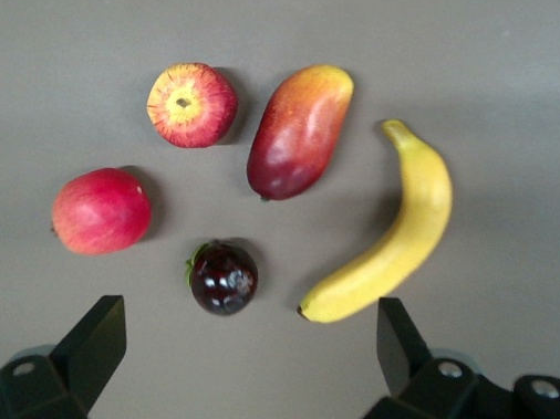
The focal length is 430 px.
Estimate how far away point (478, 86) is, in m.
0.366
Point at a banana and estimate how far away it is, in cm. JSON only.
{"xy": [394, 232], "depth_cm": 35.8}
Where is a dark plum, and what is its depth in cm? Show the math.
Location: (225, 276)
Edges: (193, 259), (252, 298)
Size in pixels = sqrt((252 - 193)^2 + (298 - 259)^2) = 71 px
Physical size ≈ 6.1 cm
Depth = focal length * physical size / size in pixels = 430 * 6.1 / 71 = 36.9 cm
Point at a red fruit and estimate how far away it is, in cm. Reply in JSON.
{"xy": [100, 211], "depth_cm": 34.7}
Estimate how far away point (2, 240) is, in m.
0.431
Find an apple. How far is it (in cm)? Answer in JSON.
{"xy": [192, 105], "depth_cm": 33.3}
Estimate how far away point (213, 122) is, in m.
0.334
